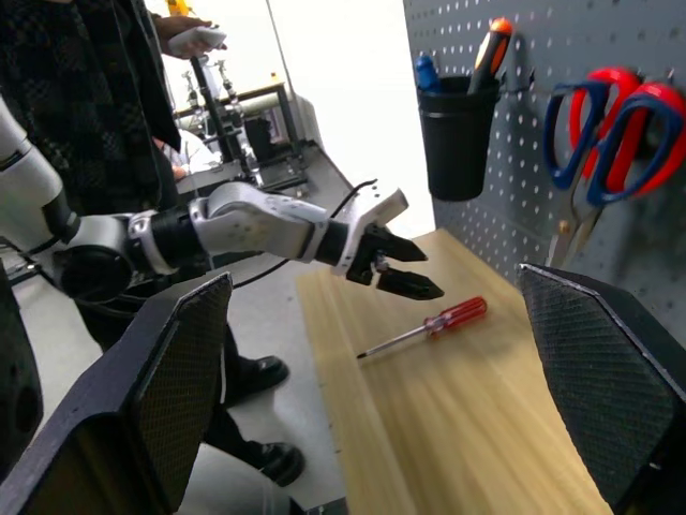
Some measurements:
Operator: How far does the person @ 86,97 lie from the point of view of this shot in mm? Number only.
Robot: 660
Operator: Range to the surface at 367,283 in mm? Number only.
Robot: 468
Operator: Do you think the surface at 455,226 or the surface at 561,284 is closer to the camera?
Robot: surface at 561,284
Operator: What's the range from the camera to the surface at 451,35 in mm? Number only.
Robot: 502
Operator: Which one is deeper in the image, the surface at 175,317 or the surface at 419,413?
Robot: surface at 419,413
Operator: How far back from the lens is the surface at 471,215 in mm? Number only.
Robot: 639
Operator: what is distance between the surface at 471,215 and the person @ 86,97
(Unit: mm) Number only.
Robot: 629
